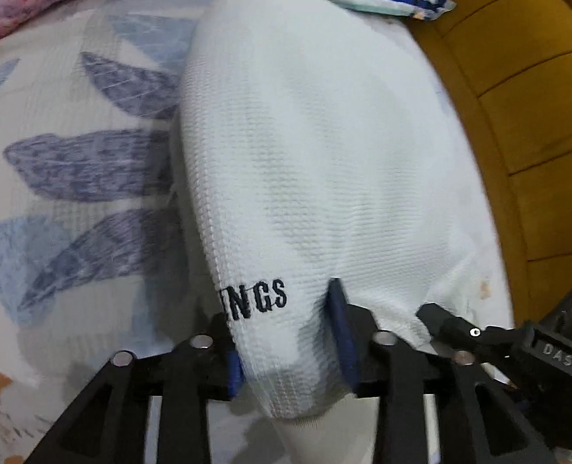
Depth comparison between the leaf-printed bed sheet at (x=71, y=169) and the folded white waffle-knit garment at (x=316, y=151): which is farther?
Answer:
the leaf-printed bed sheet
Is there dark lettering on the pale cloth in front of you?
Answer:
Yes, dark capital letters are printed on the pale cloth.
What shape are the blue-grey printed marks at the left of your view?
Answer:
Elongated, leaf-like shapes
What is the Euclidean distance between the point at (x=369, y=83) and the point at (x=305, y=225) in centimetres?
Answer:
roughly 12.0 cm
How far off is the point at (x=369, y=83) from whoever took this picture in centimetres?
Answer:
roughly 16.3 cm
need distance the folded white waffle-knit garment at (x=316, y=151) to the leaf-printed bed sheet at (x=71, y=169)
[centimetres]
Answer:
roughly 19.7 cm
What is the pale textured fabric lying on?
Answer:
A white sheet with blue-grey printed shapes
